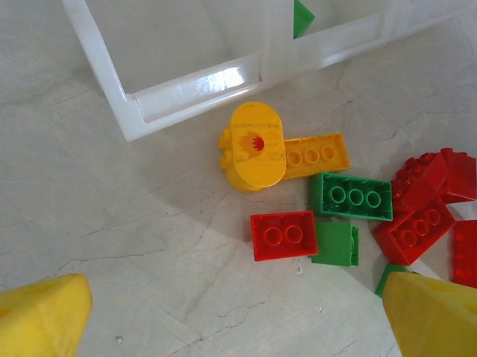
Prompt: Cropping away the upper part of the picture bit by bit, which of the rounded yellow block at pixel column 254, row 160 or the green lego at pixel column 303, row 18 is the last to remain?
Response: the rounded yellow block

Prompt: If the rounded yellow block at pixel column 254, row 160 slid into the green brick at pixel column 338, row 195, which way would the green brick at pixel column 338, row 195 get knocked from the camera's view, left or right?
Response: right

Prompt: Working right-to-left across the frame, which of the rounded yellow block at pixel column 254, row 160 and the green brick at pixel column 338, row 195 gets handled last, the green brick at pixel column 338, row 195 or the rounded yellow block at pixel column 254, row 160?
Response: the rounded yellow block

